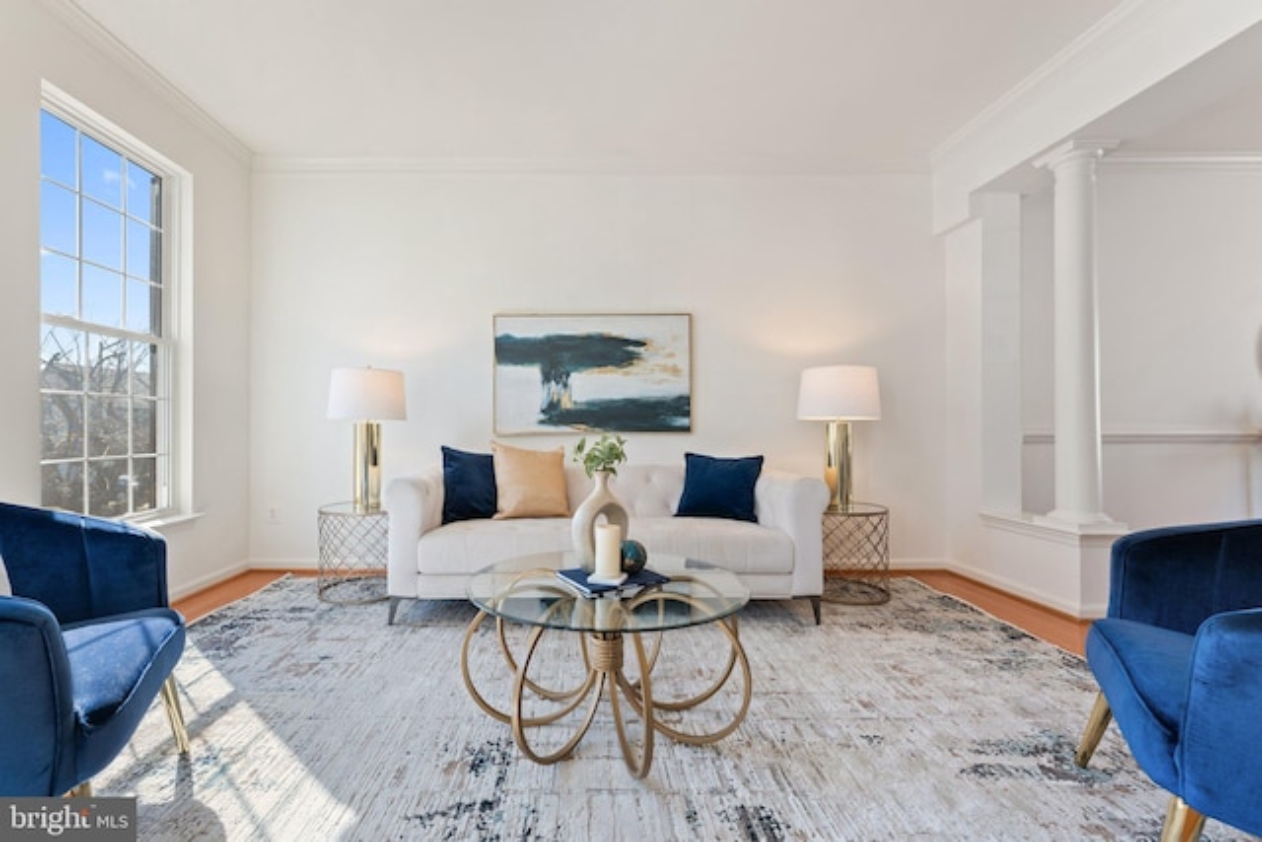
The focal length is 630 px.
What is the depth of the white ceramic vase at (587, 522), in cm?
215.0
